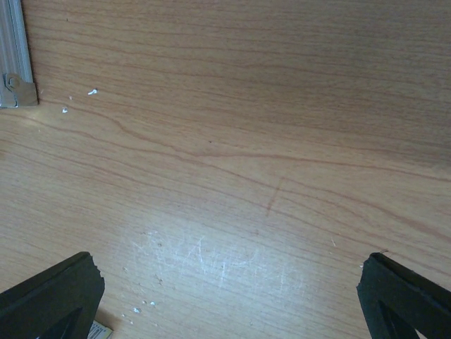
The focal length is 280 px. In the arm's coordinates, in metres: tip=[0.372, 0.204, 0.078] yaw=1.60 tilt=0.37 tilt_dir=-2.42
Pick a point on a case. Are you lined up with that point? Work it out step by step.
Case: at (14, 63)
Where the gripper would land: (257, 209)
Error right in the picture ≈ -0.146 m
Error up in the picture ≈ 0.083 m
Picture right, in the arm's axes = (cos(yaw), sin(yaw)) = (cos(1.60), sin(1.60)) = (-0.029, 1.000)
Picture up, in the arm's axes = (-sin(yaw), cos(yaw)) = (-1.000, -0.029)
Move = error right × picture right + error up × picture up = -0.146 × (-0.029, 1.000) + 0.083 × (-1.000, -0.029) = (-0.079, -0.148) m
Target = tip + move = (0.372, 0.204) + (-0.079, -0.148) = (0.293, 0.056) m
Distance to move = √((-0.079)² + (-0.148)²) = 0.168 m
Lined up (within 0.02 m)? 0.168 ≥ 0.02, so no
